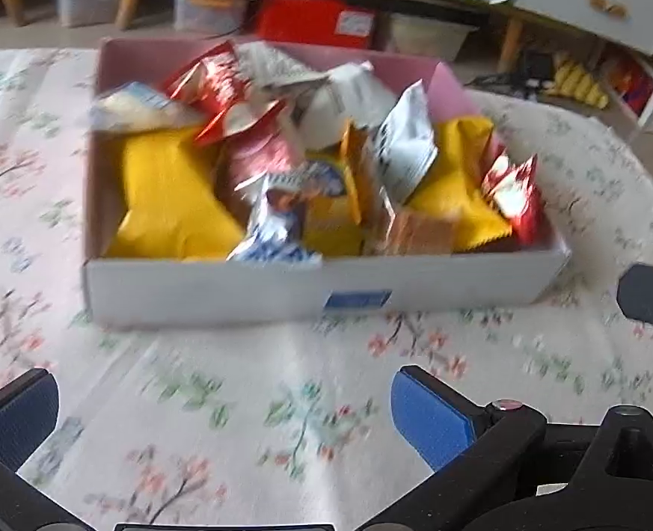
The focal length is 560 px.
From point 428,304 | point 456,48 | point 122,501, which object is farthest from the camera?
point 456,48

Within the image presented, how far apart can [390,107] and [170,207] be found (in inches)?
6.59

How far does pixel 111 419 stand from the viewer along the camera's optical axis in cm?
22.0

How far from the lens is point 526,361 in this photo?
0.975ft

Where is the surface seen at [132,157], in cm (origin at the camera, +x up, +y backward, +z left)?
(5.3, -26.0, 9.5)

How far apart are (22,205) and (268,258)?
0.156 meters

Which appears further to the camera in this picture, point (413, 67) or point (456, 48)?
point (456, 48)

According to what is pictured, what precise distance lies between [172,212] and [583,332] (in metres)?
0.255

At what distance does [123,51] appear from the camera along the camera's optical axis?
331mm

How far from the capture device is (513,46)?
1.186 metres

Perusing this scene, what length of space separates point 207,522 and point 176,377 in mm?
68

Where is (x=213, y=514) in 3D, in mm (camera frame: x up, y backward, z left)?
(-101, -206, 42)

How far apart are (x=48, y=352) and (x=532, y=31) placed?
4.297 feet

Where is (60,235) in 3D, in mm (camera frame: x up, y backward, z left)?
(15, -274, 141)

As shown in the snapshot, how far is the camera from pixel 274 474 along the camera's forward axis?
22.4 centimetres

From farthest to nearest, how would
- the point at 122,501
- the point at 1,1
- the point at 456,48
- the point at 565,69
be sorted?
the point at 565,69, the point at 456,48, the point at 1,1, the point at 122,501

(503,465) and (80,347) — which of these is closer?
(503,465)

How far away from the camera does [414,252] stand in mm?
272

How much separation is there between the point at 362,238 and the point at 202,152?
0.298 ft

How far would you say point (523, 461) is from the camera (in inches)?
3.43

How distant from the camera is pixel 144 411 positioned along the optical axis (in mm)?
226

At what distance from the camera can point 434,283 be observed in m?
0.276

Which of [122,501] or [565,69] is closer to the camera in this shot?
[122,501]
